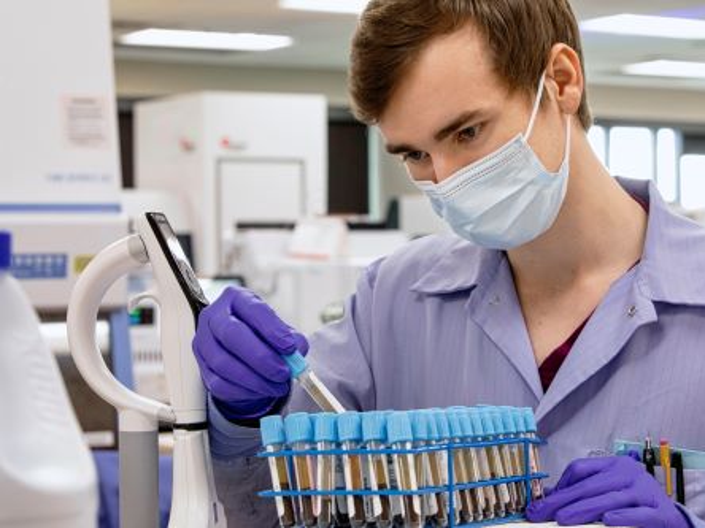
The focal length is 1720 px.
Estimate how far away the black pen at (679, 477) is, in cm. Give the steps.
Edge pixels: (676, 449), (679, 502)
Actual size across the line of sight ~ 5.0 cm
Size in pixels = sqrt((679 - 676)**2 + (502 - 449)**2) = 53 px
Distance = focal length * actual size / size in pixels = 1720 * 5.0 / 53 = 162.3 cm
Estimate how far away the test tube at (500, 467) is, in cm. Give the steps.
Edge pixels: (492, 406), (504, 514)
Actual size across the line of sight ~ 8.5 cm
Size in pixels = sqrt((504 - 492)**2 + (514 - 406)**2) = 109 px
Distance = focal length * actual size / size in pixels = 1720 * 8.5 / 109 = 134.1 cm
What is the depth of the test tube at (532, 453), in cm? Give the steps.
Edge pixels: (527, 408), (537, 497)
Actual size across the line of sight ~ 7.2 cm
Size in pixels = sqrt((537 - 527)**2 + (497 - 408)**2) = 90 px
Distance = focal length * actual size / size in pixels = 1720 * 7.2 / 90 = 137.6 cm
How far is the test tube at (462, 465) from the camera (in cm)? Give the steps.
Edge pixels: (459, 408), (470, 522)
Actual size across the line of sight ~ 8.7 cm
Size in pixels = sqrt((470 - 459)**2 + (522 - 408)**2) = 115 px
Distance = focal length * actual size / size in pixels = 1720 * 8.7 / 115 = 130.1 cm
